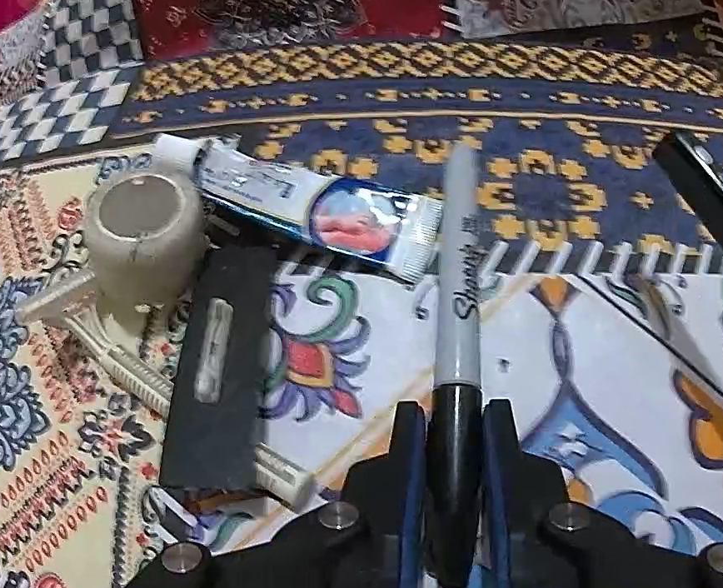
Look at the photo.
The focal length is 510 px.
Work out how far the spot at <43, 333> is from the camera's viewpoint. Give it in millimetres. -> 158 millimetres
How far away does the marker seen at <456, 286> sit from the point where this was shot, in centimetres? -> 13.9 centimetres
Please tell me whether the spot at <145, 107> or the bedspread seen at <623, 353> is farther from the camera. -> The spot at <145, 107>
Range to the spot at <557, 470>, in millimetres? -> 88 millimetres
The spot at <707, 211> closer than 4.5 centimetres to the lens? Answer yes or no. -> No
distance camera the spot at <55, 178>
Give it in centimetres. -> 19.7 centimetres
